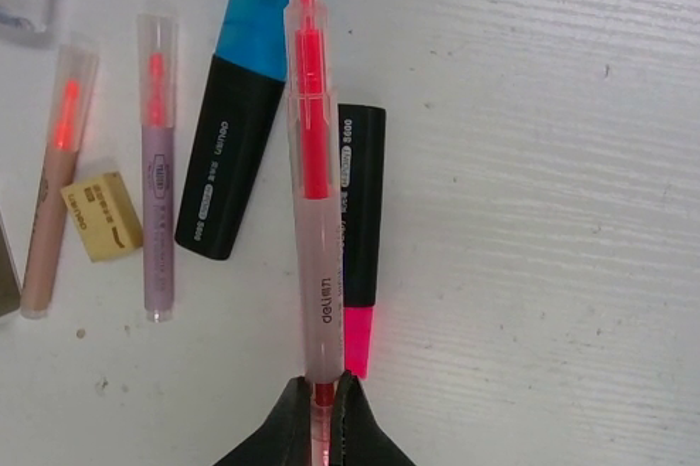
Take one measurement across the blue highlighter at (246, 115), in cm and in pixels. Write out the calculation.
Actual span ≈ 2.5 cm
Endpoints: (203, 106), (272, 121)
Span in the image = √((272 − 203)² + (121 − 106)²) = 71 px
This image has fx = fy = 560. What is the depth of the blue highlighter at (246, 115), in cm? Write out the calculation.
Depth = focal length × actual span ÷ span in the image = 560 × 2.5 ÷ 71 = 19.7 cm
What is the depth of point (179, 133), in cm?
21.8
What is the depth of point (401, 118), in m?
0.202
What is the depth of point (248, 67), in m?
0.191
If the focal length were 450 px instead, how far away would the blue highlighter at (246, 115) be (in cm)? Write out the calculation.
Depth = focal length × actual span ÷ span in the image = 450 × 2.5 ÷ 71 = 15.8 cm
